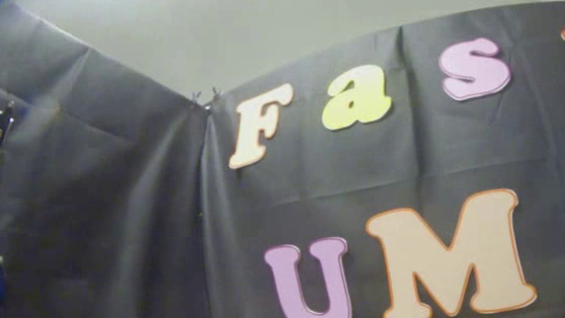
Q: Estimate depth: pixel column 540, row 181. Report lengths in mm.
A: 561 millimetres.
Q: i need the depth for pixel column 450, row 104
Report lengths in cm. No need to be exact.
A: 77 centimetres.
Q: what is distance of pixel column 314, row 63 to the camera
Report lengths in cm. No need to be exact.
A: 113 centimetres.
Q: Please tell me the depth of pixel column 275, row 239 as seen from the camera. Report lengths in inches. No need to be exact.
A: 37 inches.
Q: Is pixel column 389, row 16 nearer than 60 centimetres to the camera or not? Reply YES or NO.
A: NO.
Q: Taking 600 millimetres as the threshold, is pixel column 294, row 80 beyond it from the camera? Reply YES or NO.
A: YES.
